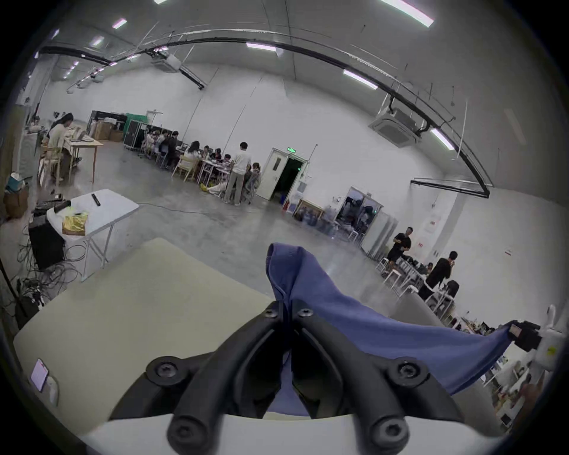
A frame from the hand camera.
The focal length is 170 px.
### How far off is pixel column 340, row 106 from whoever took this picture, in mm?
Approx. 5192 millimeters.

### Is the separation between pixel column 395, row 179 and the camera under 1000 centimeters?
Yes.

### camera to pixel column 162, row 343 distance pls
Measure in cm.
Approx. 49 centimeters.

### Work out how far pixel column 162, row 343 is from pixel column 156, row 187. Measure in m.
Approx. 3.60 meters.

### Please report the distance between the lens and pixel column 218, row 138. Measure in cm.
Approx. 595 centimeters.

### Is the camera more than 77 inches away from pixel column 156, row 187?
Yes.

